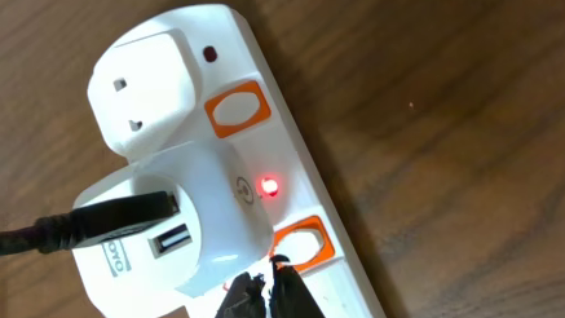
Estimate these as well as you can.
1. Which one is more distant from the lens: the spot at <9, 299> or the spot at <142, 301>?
The spot at <9, 299>
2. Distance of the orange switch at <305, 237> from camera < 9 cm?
No
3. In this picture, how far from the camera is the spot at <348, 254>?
15 cm
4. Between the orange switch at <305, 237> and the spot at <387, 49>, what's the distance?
8 cm
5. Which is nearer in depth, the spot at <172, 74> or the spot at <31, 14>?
The spot at <172, 74>
